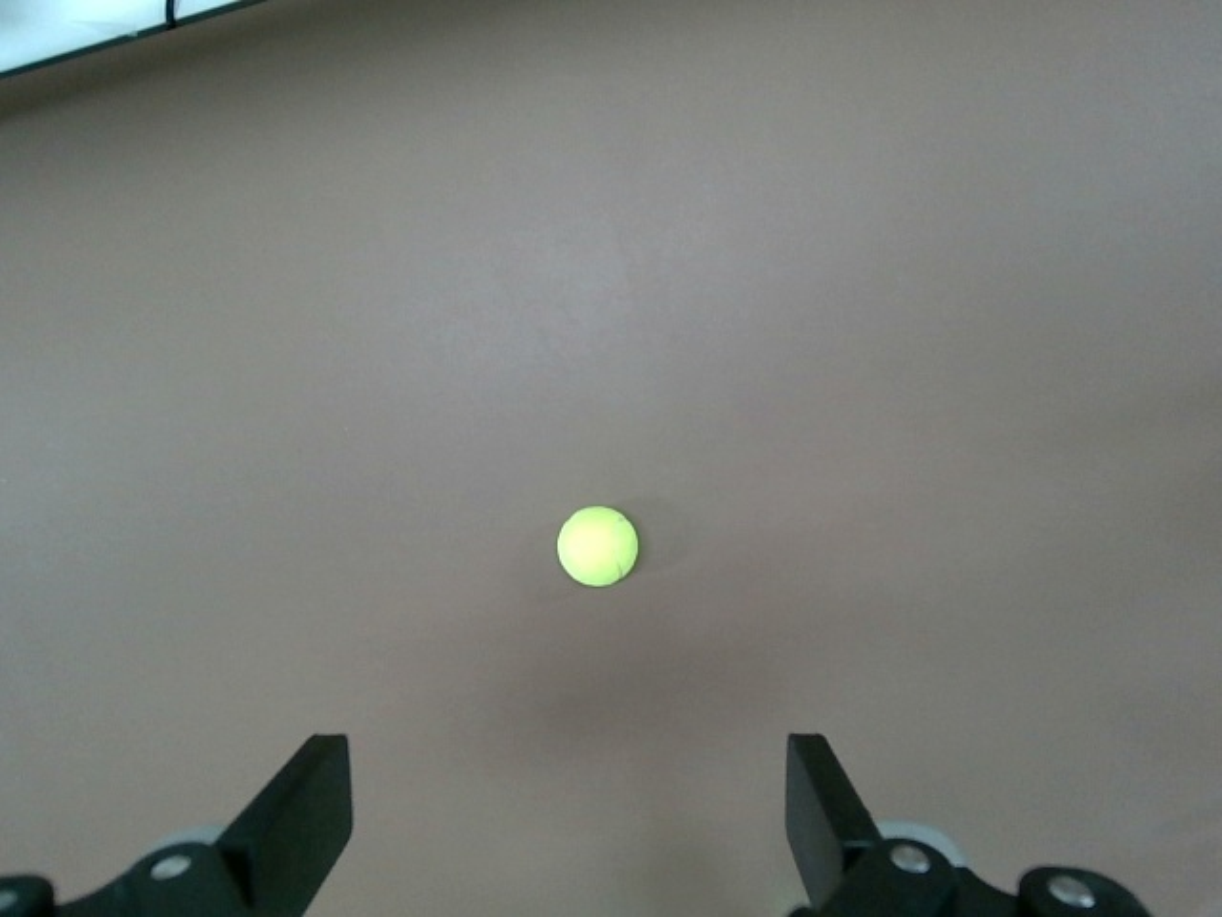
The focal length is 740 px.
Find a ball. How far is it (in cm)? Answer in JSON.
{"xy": [596, 549], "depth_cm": 59.5}
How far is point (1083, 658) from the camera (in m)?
0.654
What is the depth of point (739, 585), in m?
0.650
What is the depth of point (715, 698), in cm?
65.9
